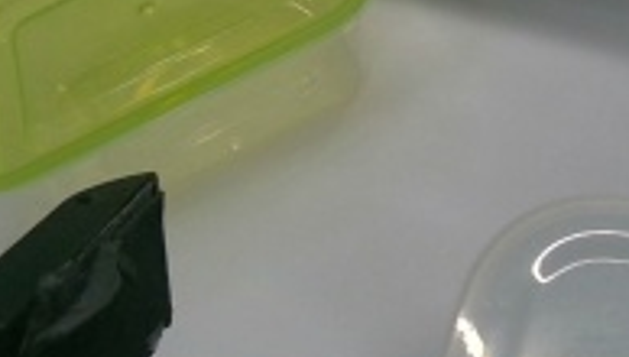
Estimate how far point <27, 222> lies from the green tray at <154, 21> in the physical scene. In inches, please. About 3.8 in apart.
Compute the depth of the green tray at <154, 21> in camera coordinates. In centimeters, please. Somewhere near 30.5 cm.
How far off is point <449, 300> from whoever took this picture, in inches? About 8.5 in.
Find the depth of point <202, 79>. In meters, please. Somewhere near 0.225 m.
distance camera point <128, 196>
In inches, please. The camera is 3.6 in from point <128, 196>.
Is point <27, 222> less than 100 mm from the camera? No.
